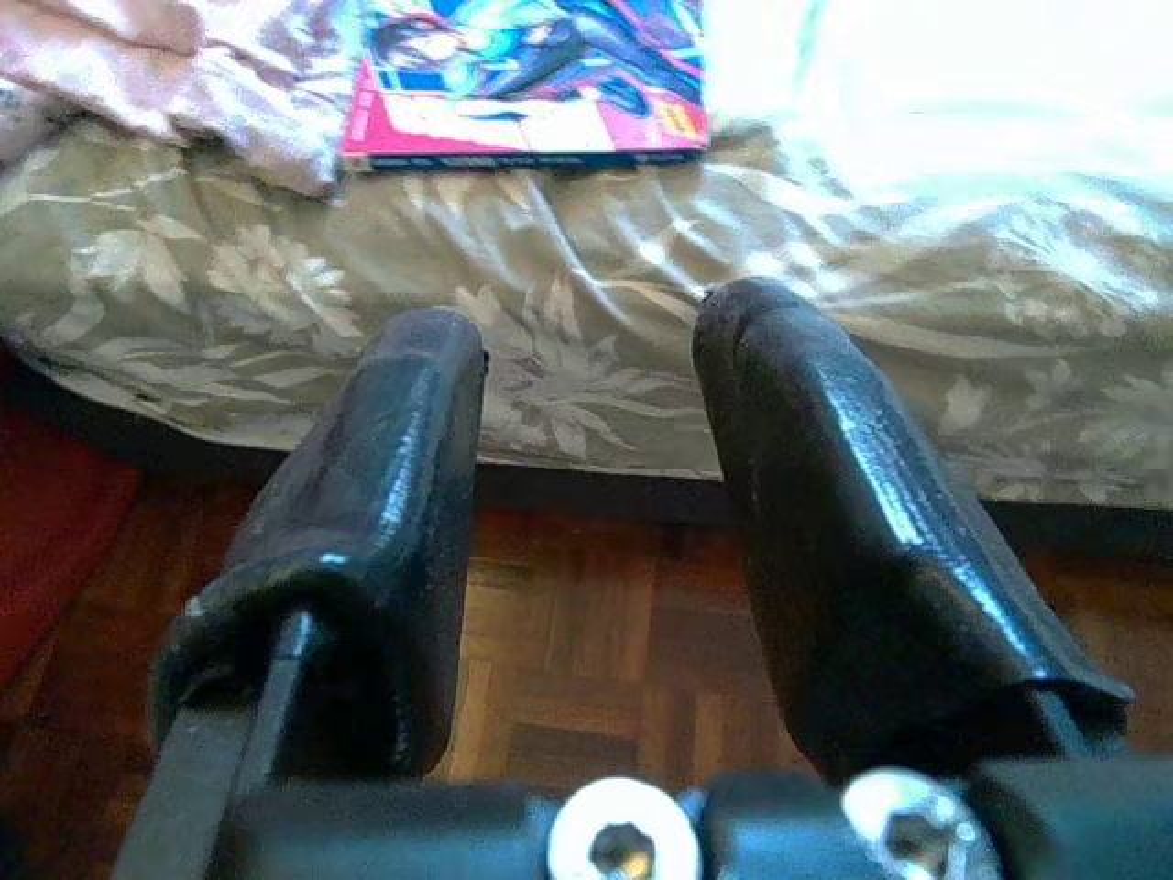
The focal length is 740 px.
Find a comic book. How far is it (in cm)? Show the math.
Location: (530, 83)
Opposite edges: (354, 85), (702, 85)
Size in the image = 702 − 354 = 348 px
Physical size ≈ 20.8 cm
Depth = focal length × physical size / size in the image = 740 × 20.8 / 348 = 44.2 cm
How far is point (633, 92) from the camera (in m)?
0.42
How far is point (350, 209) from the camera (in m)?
0.43
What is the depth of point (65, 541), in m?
0.77
